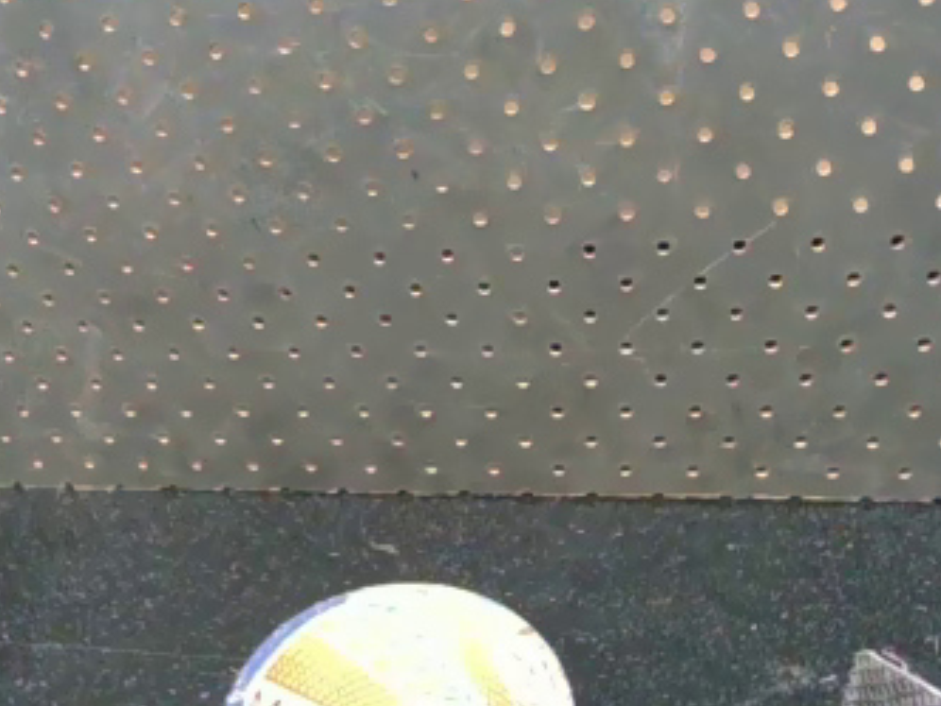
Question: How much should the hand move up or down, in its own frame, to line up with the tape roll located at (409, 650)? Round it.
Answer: down 12 cm

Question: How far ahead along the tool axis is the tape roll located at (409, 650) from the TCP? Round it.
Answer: 13 cm

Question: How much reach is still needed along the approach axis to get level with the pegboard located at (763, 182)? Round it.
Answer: 23 cm

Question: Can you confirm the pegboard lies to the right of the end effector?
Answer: yes

